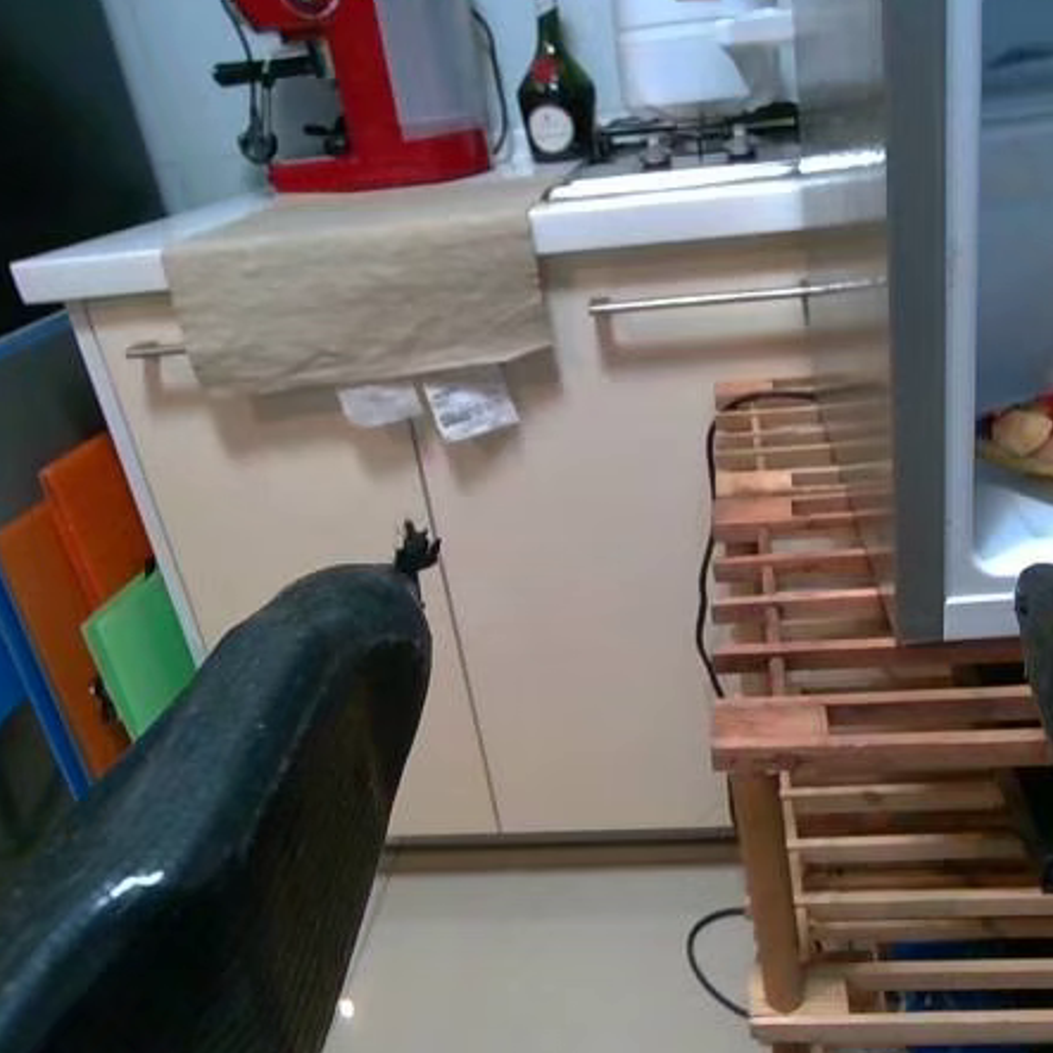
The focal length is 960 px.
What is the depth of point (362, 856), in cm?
8.2
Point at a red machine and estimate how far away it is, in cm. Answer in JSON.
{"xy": [355, 60], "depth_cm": 105.4}
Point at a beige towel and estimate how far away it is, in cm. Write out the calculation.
Location: (355, 284)
Opposite edges: (175, 307), (539, 267)
Size in the image = √((539 − 175)² + (307 − 267)²) = 366 px
True size ≈ 31.9 cm
Distance from the camera = focal length × true size ÷ size in the image = 960 × 31.9 ÷ 366 = 83.7 cm
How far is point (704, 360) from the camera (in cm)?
84.6
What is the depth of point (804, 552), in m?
0.554
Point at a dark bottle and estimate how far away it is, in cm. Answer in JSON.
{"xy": [555, 93], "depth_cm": 115.4}
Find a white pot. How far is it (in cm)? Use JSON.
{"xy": [700, 10], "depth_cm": 98.0}
